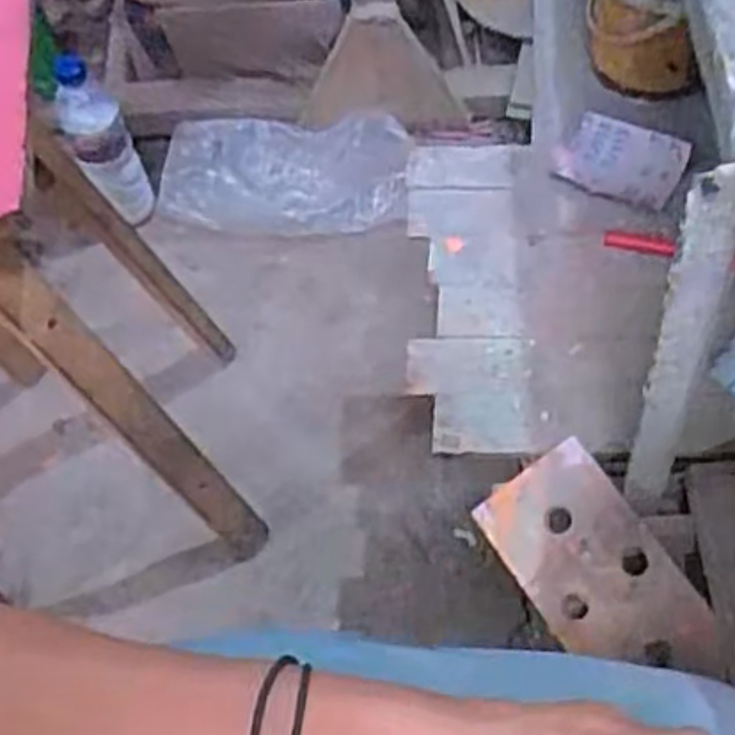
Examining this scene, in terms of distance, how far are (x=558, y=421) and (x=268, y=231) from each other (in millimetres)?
636

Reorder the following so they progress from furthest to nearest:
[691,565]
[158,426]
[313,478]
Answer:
[313,478] → [158,426] → [691,565]

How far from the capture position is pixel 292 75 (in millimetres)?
1276

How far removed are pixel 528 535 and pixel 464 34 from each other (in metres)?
0.932

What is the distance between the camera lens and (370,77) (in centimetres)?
126.2

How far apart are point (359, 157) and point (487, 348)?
568 mm

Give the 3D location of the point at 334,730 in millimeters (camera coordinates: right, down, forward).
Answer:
(-10, 110, 300)

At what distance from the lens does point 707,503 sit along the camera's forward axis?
0.640m

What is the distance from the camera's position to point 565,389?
728mm

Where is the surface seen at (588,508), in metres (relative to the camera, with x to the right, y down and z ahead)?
(0.148, 0.095, 0.650)

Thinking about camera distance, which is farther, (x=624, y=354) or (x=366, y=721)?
(x=624, y=354)

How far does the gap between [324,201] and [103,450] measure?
0.393 metres

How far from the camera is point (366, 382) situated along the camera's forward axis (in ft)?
3.658

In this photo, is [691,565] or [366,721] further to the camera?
[691,565]

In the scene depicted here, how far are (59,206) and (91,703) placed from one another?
1047 millimetres

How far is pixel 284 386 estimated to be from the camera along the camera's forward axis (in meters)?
1.140

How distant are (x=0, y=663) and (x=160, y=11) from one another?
1.066m

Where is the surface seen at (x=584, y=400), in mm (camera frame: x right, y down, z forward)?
(160, 24, 715)

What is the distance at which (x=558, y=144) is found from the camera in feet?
2.931

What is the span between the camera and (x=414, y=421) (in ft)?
3.535

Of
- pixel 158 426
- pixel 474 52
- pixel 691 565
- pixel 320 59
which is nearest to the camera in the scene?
pixel 691 565

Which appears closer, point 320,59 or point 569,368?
point 569,368

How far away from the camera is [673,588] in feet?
2.005
